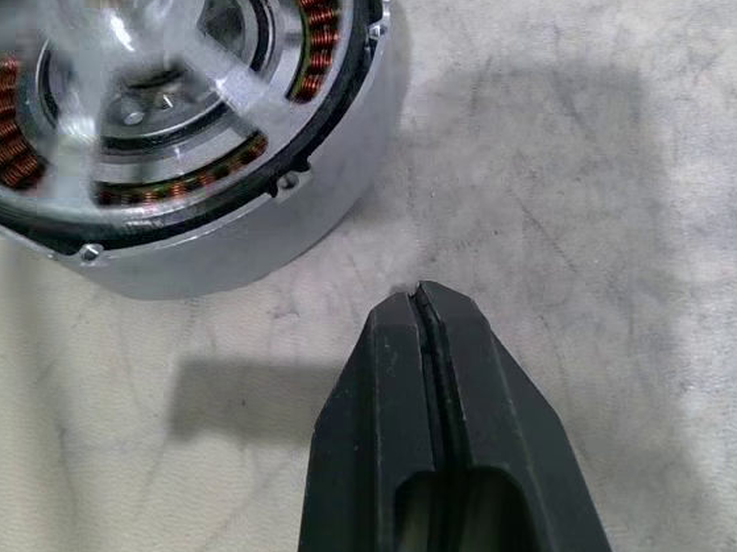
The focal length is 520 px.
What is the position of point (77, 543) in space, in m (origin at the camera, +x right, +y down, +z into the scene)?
(-0.057, 0.052, 0.102)

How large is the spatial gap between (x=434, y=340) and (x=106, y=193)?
0.065m

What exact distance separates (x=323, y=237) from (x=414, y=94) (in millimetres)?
43

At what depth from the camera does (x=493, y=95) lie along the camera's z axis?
0.125 m

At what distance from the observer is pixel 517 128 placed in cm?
12.0

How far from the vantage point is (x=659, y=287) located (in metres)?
0.105

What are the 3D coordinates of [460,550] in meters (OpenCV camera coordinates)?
(0.011, 0.033, 0.062)

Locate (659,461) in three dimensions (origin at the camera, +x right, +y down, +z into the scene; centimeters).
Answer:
(5.3, 3.4, 9.4)

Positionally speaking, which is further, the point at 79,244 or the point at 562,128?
the point at 562,128

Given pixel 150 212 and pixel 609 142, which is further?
pixel 609 142

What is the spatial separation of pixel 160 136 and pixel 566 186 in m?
0.085

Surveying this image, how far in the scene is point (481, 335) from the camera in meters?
0.074

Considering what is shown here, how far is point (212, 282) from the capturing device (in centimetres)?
11.1

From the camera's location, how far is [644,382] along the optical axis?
0.099 m

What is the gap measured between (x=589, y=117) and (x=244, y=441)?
0.104m

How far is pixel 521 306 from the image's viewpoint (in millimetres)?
104

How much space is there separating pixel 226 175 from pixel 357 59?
1.40 inches

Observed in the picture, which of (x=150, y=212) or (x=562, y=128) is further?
(x=562, y=128)

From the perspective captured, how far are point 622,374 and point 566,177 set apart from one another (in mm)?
44

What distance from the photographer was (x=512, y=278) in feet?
0.348

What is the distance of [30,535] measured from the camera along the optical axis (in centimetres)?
10.2
